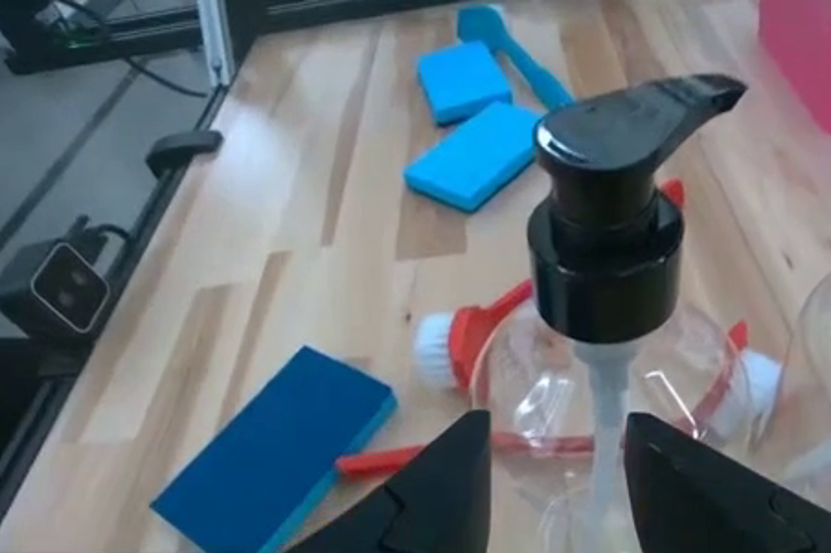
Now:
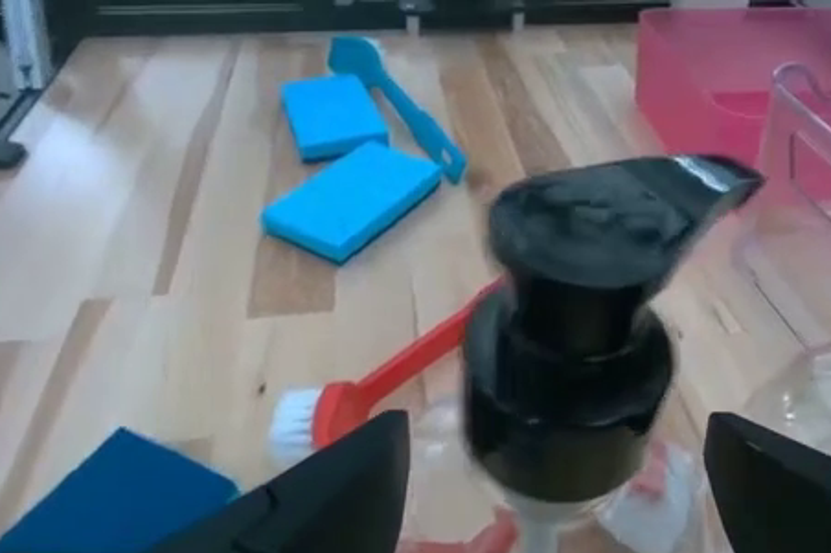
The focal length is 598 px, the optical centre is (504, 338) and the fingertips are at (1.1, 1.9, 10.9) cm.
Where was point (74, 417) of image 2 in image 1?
[270, 340]
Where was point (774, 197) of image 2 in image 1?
out of view
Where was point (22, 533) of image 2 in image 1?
[241, 427]
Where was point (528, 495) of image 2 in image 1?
[585, 341]
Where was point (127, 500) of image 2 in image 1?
[312, 398]
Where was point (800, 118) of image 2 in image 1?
out of view
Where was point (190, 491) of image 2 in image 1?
[356, 395]
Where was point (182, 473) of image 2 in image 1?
[350, 380]
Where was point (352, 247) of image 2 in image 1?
[480, 197]
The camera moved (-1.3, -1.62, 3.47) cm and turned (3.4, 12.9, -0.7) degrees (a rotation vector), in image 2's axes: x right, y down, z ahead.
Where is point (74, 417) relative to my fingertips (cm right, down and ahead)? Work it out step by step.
In image 1: (270, 340)
Lens distortion: small
Without the rotation = (270, 340) rotated by (-3.4, -12.9, 0.7) degrees = (96, 374)
Disparity in y = 374 - 417 = -43 px
Pixels from centre = 374 - 338 = 36 px
Depth = (focal length * move down - pixels from centre * move ahead) / disparity = (598 * (-1.62) - 36 * 3.47) / (-43) = (-968.76 - 124.92) / (-43) = -1093.68 / (-43) = 25.4 cm
Right of the camera: about -18.5 cm
Down from the camera: about 3.4 cm
From the fingertips = (right, down, depth) - fingertips = (-18.5, 3.4, 25.4) - (1.1, 1.9, 10.9) = (-19.6, 1.5, 14.5) cm
Between the fingers? no
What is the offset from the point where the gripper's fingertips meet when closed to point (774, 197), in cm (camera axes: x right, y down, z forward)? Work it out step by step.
In image 1: out of view, so can't triangulate
Depth: about 30.8 cm
Right of the camera = (x - centre x) * depth / focal length = (774 - 504) * 30.8 / 598 = 13.9 cm
Down from the camera = (y - centre y) * depth / focal length = (197 - 338) * 30.8 / 598 = -7.3 cm
From the fingertips = (right, down, depth) - fingertips = (13.9, -7.3, 30.8) - (1.1, 1.9, 10.9) = (12.8, -9.2, 19.9) cm
Between the fingers? no
